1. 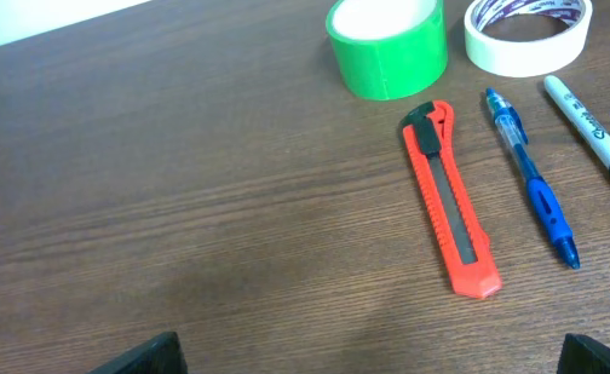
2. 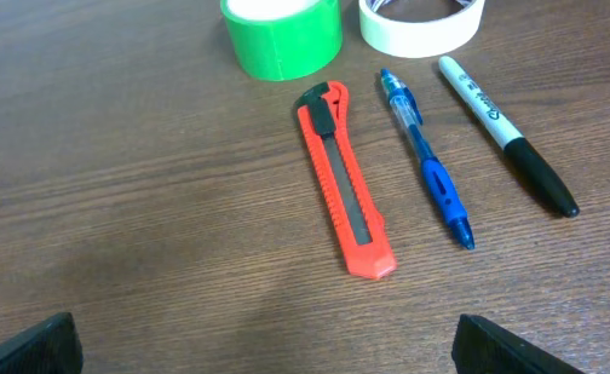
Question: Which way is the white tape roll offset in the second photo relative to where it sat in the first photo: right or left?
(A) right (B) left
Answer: (B)

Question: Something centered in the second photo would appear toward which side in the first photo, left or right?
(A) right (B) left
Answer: (A)

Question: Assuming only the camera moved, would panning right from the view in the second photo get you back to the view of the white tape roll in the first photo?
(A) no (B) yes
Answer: (A)

